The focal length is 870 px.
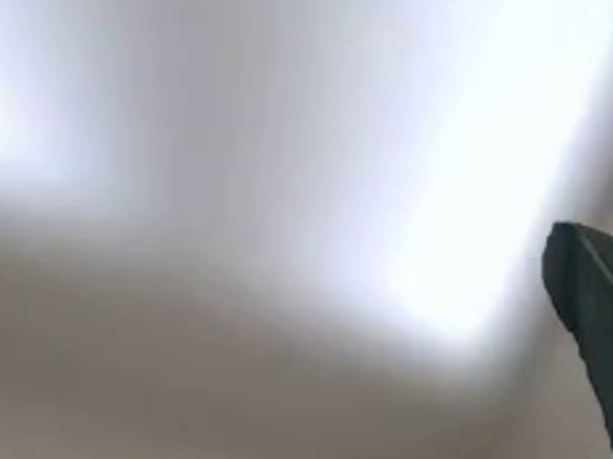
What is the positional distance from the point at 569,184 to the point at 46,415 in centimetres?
23.7

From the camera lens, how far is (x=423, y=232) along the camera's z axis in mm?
377

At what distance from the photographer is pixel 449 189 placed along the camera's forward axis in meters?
0.37

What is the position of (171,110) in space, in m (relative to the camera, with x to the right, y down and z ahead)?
(-0.054, -0.047, 0.344)

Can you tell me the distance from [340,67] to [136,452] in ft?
0.59

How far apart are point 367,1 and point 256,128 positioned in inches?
2.52

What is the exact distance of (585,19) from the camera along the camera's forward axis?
14.17 inches

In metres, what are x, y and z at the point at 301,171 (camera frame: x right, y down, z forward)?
(-0.003, -0.024, 0.360)

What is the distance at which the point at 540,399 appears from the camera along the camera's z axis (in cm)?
37.6

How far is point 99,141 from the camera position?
34.2cm

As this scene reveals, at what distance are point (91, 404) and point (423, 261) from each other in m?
0.16

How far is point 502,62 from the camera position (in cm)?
36.0

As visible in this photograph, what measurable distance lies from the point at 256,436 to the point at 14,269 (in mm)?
131

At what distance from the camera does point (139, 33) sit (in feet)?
1.09

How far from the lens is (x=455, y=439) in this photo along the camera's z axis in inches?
15.93

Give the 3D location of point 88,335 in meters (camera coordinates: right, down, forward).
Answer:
(-0.094, 0.046, 0.365)

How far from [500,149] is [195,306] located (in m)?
0.14

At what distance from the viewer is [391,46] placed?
351 mm
